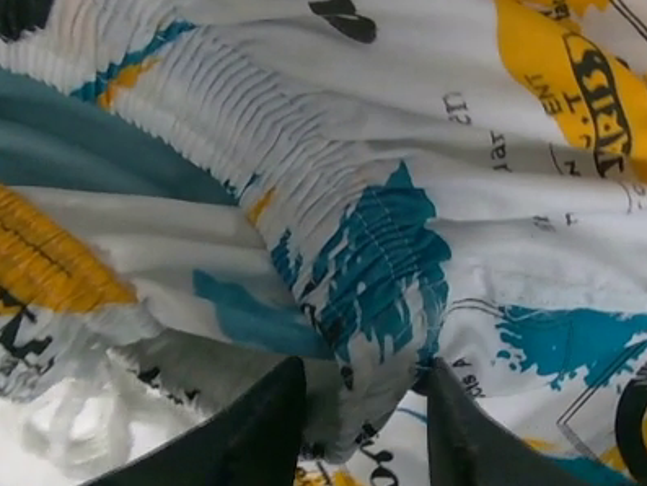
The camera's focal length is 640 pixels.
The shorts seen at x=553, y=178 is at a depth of 5.3 inches.
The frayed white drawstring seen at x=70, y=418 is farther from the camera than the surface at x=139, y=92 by 3.0 inches.
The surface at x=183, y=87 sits 4.6 inches from the camera.
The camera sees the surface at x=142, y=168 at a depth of 4.8 inches.
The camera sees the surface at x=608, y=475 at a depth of 7.8 inches.
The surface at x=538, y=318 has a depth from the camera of 6.0 inches.
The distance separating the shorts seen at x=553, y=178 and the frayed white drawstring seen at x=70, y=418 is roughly 5.9 inches.
